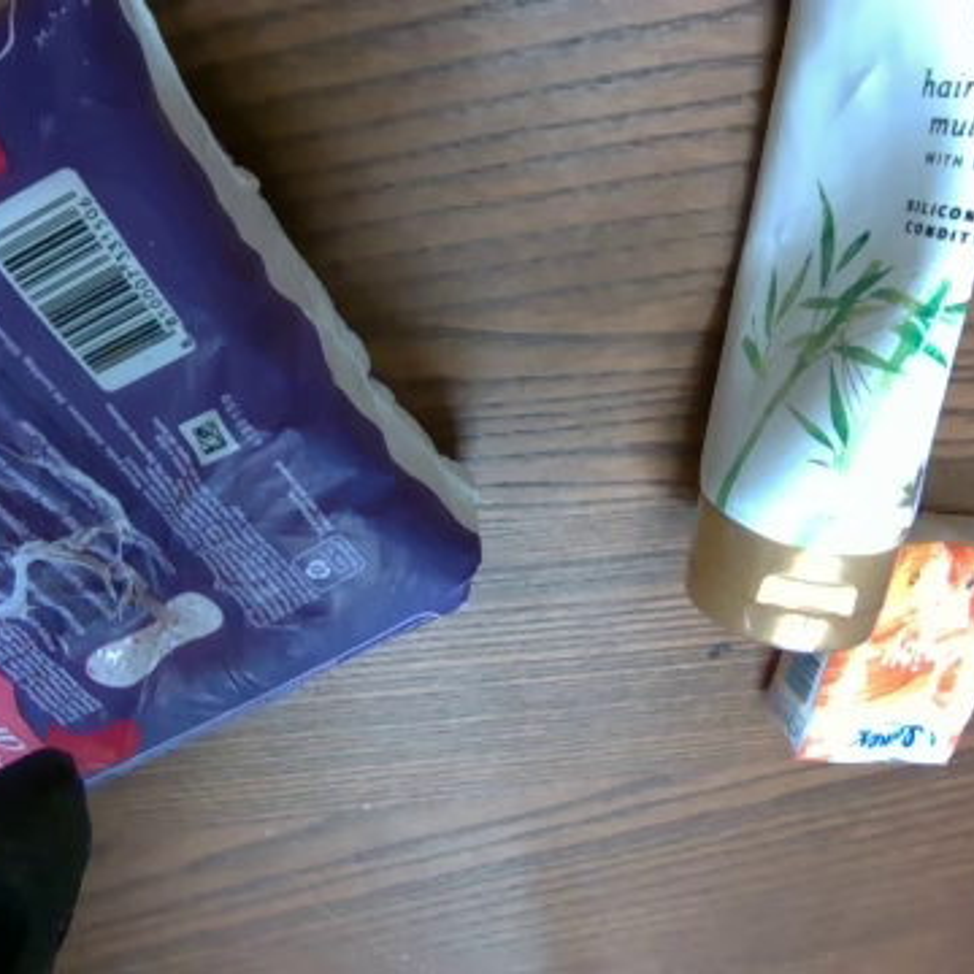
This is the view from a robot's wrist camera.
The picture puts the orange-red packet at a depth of 24.8 centimetres.
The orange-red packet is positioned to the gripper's right.
